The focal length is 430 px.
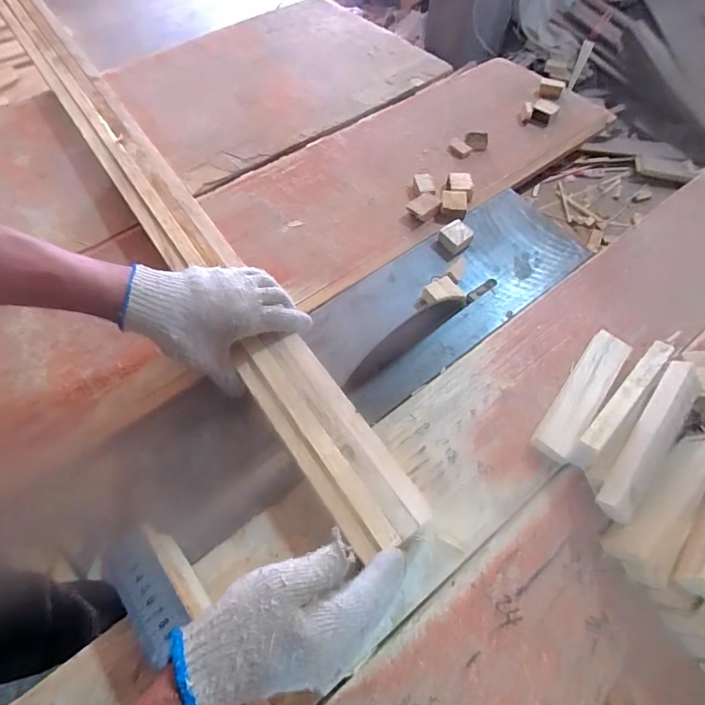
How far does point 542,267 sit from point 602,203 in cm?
144.1

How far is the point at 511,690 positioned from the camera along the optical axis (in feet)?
1.116

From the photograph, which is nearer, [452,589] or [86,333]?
[452,589]

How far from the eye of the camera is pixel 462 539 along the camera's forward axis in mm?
390

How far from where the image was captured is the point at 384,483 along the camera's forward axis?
37.0 centimetres

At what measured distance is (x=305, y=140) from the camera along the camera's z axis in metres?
0.675

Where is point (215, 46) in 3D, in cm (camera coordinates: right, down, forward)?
(-26.2, -58.4, 82.5)

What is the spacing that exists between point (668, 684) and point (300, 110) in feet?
2.722

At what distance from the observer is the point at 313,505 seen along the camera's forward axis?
40.6 cm

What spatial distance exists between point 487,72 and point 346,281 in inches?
20.89

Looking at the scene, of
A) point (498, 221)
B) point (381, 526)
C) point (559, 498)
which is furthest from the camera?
point (498, 221)

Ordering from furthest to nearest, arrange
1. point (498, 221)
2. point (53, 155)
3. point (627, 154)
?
point (627, 154) → point (53, 155) → point (498, 221)

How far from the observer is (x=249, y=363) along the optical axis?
1.399ft

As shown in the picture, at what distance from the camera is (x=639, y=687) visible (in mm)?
337

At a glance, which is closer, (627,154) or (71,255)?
(71,255)

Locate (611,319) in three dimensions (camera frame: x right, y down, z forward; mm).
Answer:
(303, -39, 507)

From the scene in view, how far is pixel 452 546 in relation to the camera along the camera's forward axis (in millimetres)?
388

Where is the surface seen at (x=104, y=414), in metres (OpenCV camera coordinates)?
(-0.257, 0.064, 0.447)

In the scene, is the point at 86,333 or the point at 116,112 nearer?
the point at 86,333

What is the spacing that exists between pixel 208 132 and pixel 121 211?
193mm

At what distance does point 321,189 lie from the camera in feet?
2.028

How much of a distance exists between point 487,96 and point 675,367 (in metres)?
0.540

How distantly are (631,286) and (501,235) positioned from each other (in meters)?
0.168
